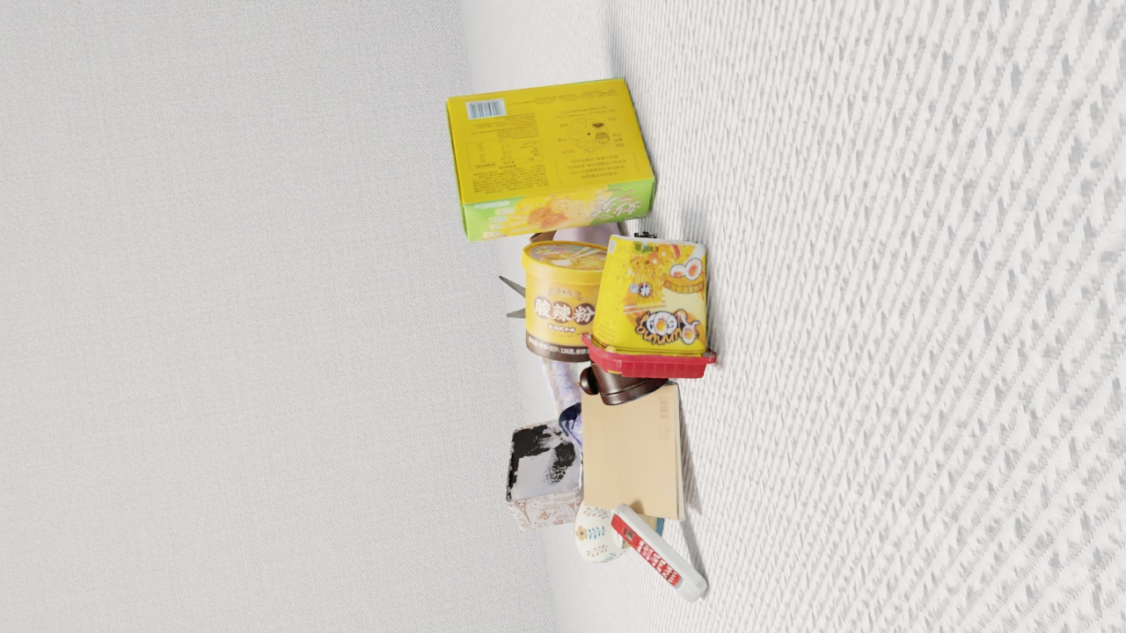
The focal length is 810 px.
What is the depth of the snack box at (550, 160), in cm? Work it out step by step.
Edges: (454, 170), (645, 145)
Physical size: about 21.5 cm
Apparent size = sqrt((645 - 454)^2 + (170 - 145)^2) = 193 px
Depth = focal length * physical size / apparent size = 810 * 21.5 / 193 = 90.2 cm
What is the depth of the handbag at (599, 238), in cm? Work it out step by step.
Edges: (559, 230), (576, 379)
Physical size: about 19.6 cm
Apparent size = sqrt((576 - 559)^2 + (379 - 230)^2) = 150 px
Depth = focal length * physical size / apparent size = 810 * 19.6 / 150 = 105.8 cm
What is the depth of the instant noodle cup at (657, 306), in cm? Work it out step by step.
Edges: (646, 236), (646, 378)
Physical size: about 13.6 cm
Apparent size = 378 - 236 = 142 px
Depth = focal length * physical size / apparent size = 810 * 13.6 / 142 = 77.6 cm
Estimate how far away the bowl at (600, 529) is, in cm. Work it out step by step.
Edges: (600, 508), (600, 563)
Physical size: about 8.5 cm
Apparent size = 563 - 508 = 55 px
Depth = focal length * physical size / apparent size = 810 * 8.5 / 55 = 125.2 cm
